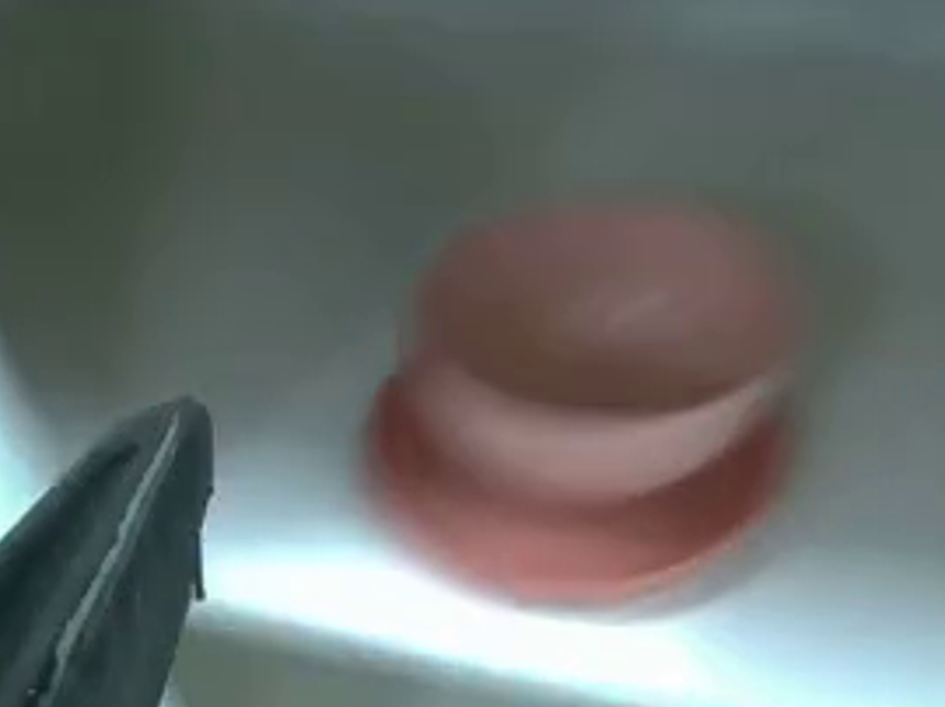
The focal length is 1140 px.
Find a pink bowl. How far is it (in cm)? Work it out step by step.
Pixel: (607, 320)
Endpoints: (411, 355), (789, 355)
Apparent span = 789 − 411 = 378 px
Real span ≈ 14.5 cm
Distance = focal length × real span ÷ apparent span = 1140 × 14.5 ÷ 378 = 43.7 cm
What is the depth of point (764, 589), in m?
0.437
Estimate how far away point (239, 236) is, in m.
0.612
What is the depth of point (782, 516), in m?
0.465
